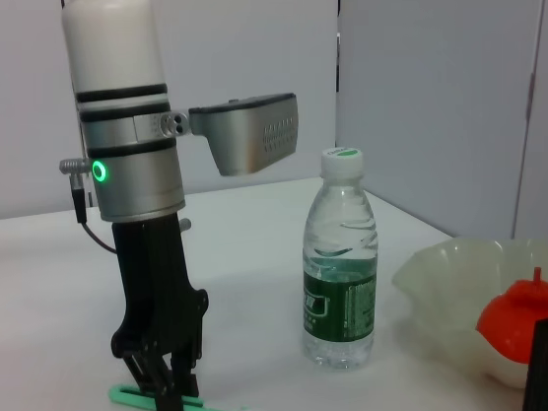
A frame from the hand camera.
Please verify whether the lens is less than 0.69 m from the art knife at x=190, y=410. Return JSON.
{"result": true}
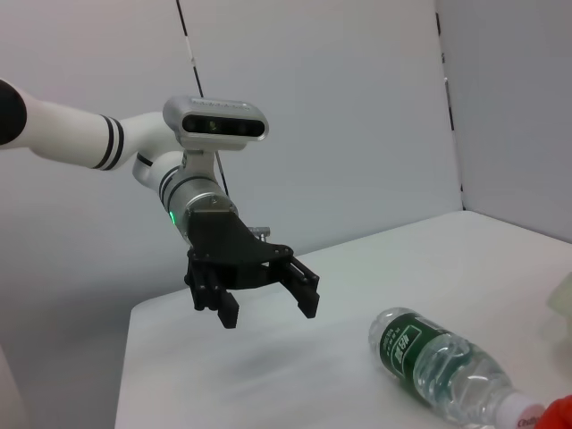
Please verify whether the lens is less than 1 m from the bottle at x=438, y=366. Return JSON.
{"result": true}
